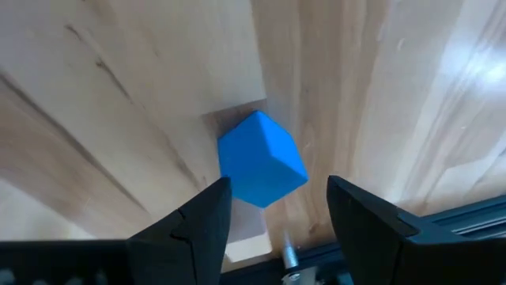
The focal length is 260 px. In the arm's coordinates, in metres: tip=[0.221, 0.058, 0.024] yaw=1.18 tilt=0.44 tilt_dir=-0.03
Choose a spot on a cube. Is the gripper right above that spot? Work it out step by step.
Cube: at (262, 159)
Spot straight below the gripper: (280, 178)
Error right in the image ≈ -0.008 m
Error up in the image ≈ 0.012 m
Image right, in the arm's axes = (cos(yaw), sin(yaw)) = (cos(1.18), sin(1.18)) = (0.381, 0.925)
Image up, in the arm's axes = (-sin(yaw), cos(yaw)) = (-0.925, 0.381)
Move = error right × image right + error up × image up = -0.008 × (0.381, 0.925) + 0.012 × (-0.925, 0.381) = (-0.014, -0.003) m
Goal = tip + move = (0.221, 0.058) + (-0.014, -0.003) = (0.207, 0.055) m
Distance to move = √((-0.014)² + (-0.003)²) = 0.014 m
Lined up (within 0.02 m)? 0.014 < 0.02, so yes
